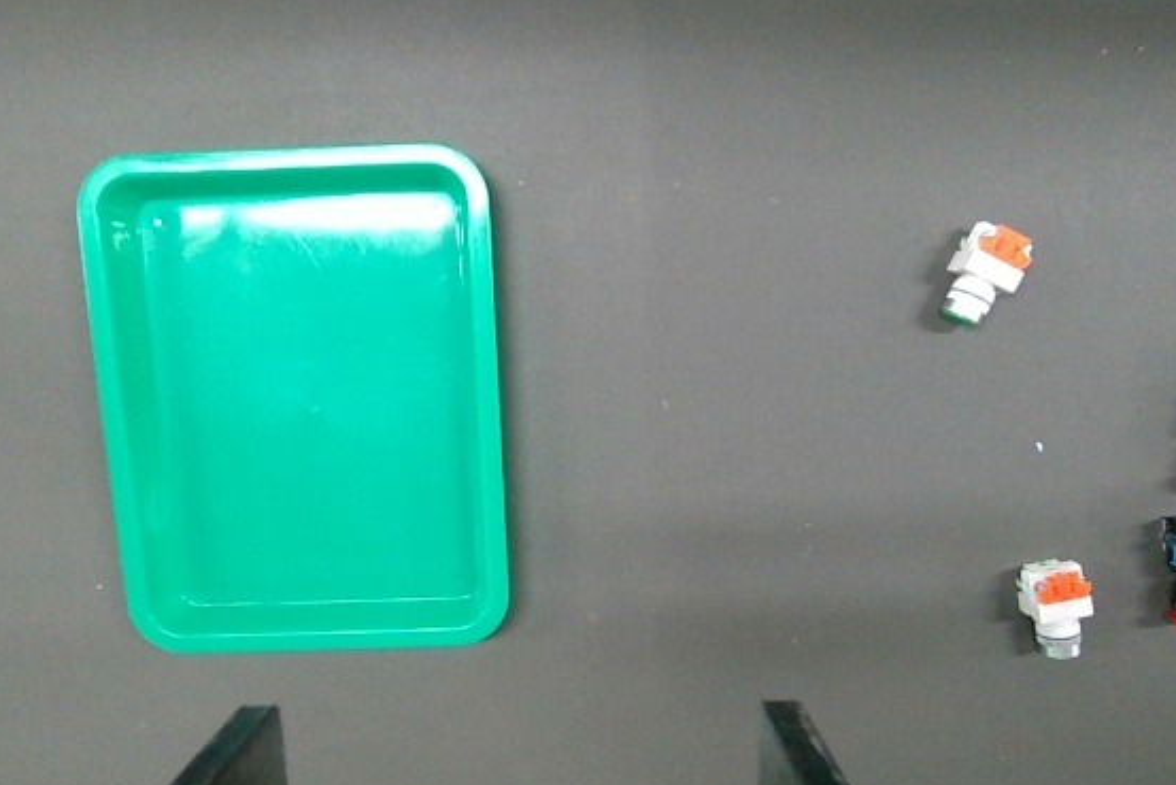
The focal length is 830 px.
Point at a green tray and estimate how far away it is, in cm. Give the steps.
Pixel: (294, 301)
Edge pixels: (281, 152), (305, 647)
Span in the image = sqrt((305 - 281)^2 + (647 - 152)^2) = 496 px
Actual span: about 33.0 cm
Depth = focal length * actual span / span in the image = 830 * 33.0 / 496 = 55.2 cm
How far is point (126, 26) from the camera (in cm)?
53.2
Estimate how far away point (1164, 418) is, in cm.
56.8
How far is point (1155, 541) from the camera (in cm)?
58.2
